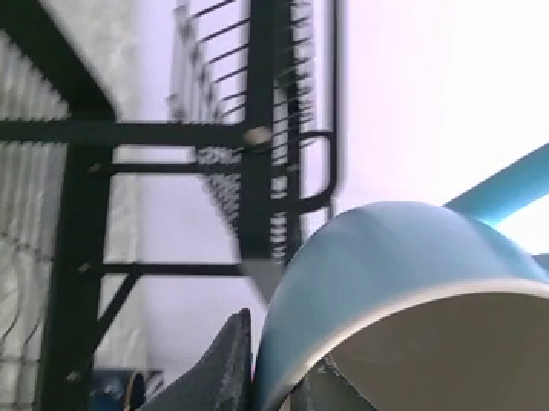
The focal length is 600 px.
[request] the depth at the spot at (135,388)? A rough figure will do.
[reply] Somewhere near 59cm.
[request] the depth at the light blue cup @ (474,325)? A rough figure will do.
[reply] Somewhere near 16cm.
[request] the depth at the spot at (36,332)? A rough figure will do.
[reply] Somewhere near 56cm.
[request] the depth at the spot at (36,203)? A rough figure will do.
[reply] Somewhere near 57cm.
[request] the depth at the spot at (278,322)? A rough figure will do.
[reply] Somewhere near 12cm.
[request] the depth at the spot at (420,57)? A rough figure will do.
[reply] Somewhere near 88cm.
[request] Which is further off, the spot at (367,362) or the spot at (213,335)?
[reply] the spot at (213,335)
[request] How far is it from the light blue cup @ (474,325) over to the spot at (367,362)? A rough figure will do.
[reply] Best guess: 3cm.
